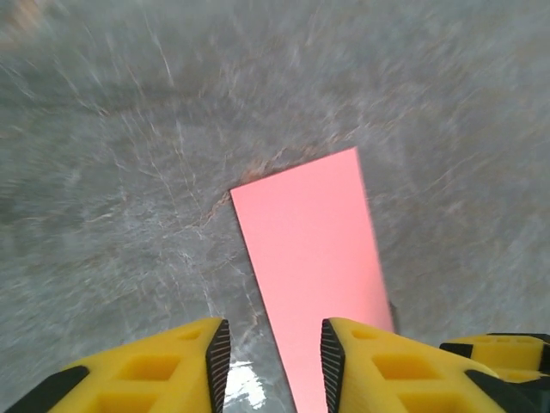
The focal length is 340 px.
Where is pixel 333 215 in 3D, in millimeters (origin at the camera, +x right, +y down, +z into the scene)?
(39, 5, 213)

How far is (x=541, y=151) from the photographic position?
0.408 m

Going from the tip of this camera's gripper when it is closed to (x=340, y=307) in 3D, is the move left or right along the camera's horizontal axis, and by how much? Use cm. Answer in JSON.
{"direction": "right", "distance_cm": 4.4}

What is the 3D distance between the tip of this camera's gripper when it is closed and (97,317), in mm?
87

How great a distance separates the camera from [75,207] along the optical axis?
135 mm

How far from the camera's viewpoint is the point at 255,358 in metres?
0.181

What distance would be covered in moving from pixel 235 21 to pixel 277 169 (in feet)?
0.262

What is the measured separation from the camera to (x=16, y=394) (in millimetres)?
124

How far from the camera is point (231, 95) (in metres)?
0.173

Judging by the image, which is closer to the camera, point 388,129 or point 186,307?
point 186,307

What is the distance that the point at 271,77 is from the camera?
0.615 feet

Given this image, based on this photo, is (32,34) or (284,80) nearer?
(32,34)

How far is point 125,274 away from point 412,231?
0.206 metres

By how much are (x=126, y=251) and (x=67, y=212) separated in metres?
0.028

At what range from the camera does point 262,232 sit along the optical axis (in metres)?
0.183

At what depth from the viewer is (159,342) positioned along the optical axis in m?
0.073

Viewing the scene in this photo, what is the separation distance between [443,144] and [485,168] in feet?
0.258

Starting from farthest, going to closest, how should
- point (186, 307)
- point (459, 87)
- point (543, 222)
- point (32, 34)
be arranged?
point (543, 222) → point (459, 87) → point (186, 307) → point (32, 34)

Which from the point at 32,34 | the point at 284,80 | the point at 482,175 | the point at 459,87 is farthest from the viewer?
the point at 482,175

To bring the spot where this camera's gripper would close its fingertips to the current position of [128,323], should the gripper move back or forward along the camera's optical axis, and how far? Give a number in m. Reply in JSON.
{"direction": "forward", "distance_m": 0.052}

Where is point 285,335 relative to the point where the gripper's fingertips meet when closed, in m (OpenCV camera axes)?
(0.007, 0.039, 0.099)

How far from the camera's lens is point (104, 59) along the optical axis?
0.460 ft

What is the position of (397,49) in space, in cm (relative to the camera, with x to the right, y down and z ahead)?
(9.4, -11.7, 25.0)

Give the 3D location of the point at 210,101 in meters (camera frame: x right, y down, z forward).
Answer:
(-0.030, -0.053, 0.167)

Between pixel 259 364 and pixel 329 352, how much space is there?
0.108m

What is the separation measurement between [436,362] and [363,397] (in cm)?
1.7

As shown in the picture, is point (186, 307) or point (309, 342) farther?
point (309, 342)
